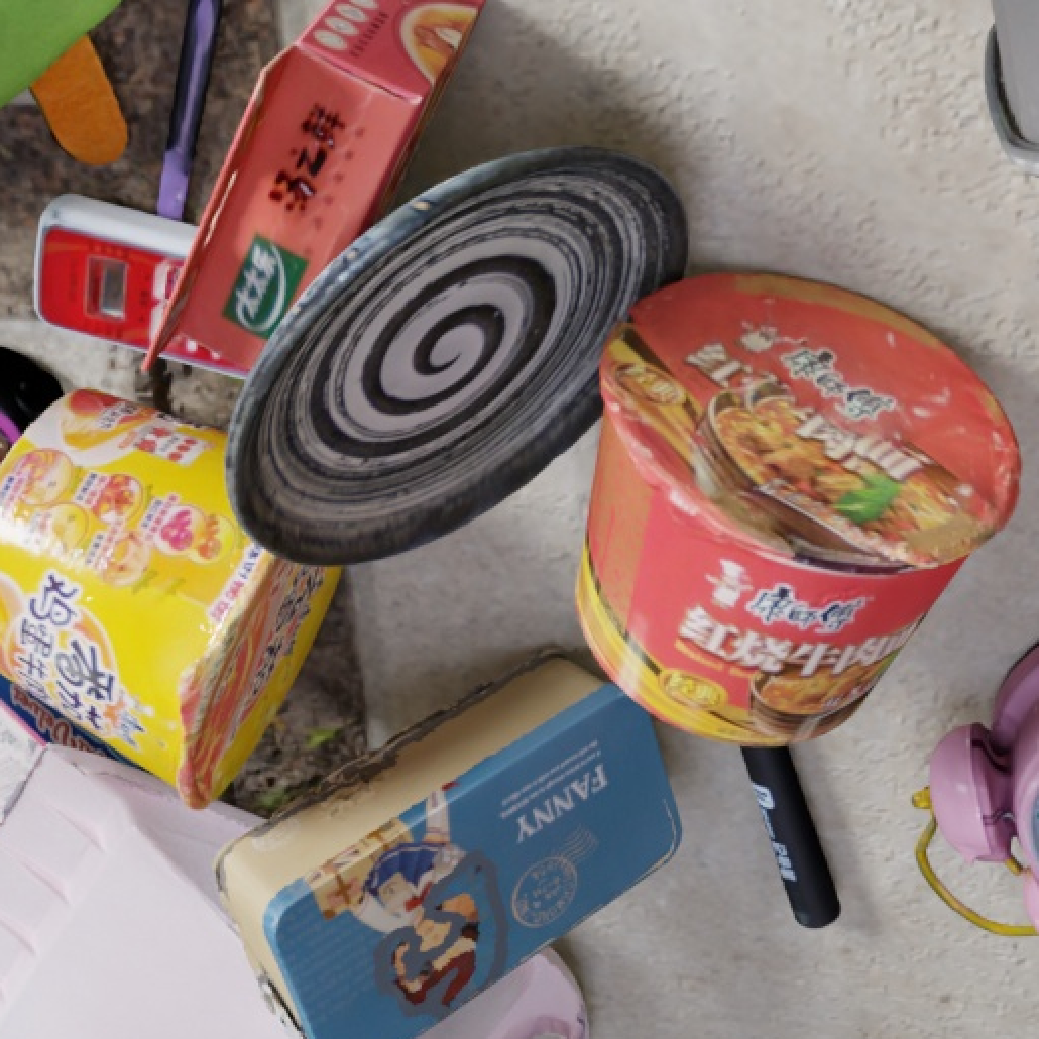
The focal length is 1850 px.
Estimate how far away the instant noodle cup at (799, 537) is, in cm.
62.1
